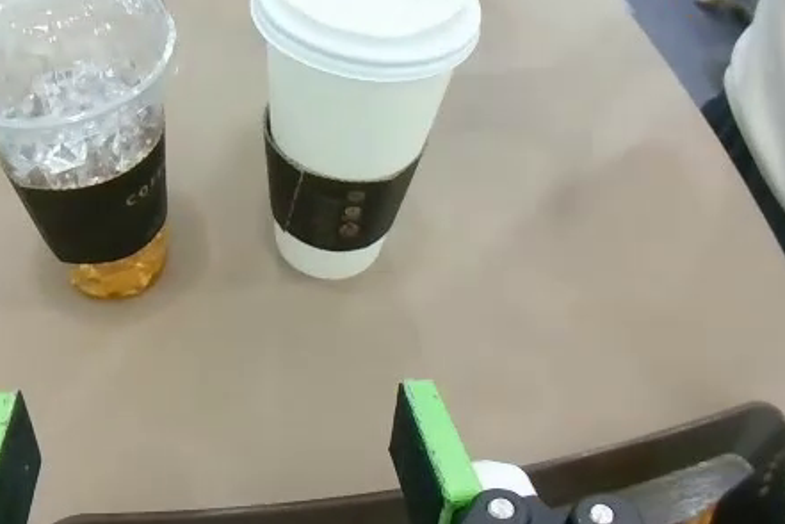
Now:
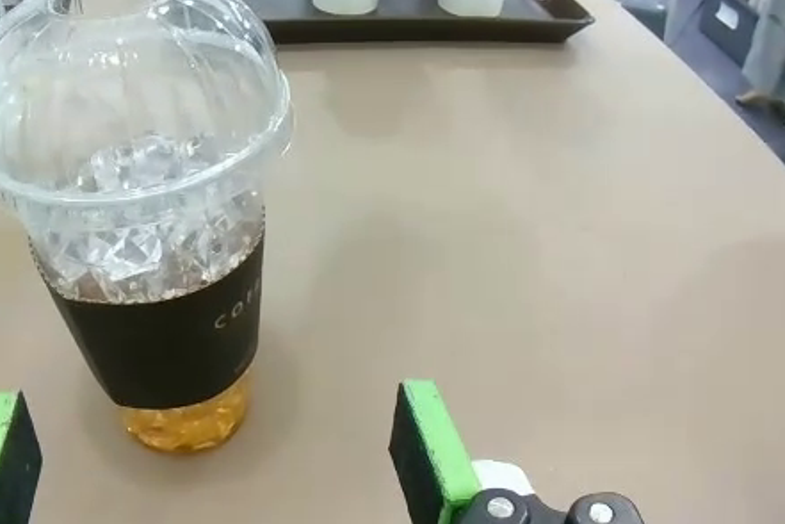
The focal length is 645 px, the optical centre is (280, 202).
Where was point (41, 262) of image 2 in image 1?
[2, 159]
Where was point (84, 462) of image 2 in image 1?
[39, 310]
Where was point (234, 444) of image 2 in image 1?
[154, 294]
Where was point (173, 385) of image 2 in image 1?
[101, 246]
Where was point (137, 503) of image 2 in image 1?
[80, 340]
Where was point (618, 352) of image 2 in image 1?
[479, 232]
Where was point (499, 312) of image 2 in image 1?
hidden
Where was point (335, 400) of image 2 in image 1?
[235, 259]
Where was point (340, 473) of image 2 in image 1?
[235, 317]
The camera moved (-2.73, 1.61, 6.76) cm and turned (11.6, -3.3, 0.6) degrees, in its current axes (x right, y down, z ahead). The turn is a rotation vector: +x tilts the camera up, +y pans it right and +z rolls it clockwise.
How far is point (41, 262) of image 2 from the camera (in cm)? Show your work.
Same point in image 1: (2, 159)
Lens distortion: too large to triangulate
Estimated depth ≈ 17.6 cm
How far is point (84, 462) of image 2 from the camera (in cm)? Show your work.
Same point in image 1: (39, 310)
Lens distortion: too large to triangulate
Estimated depth ≈ 24.0 cm
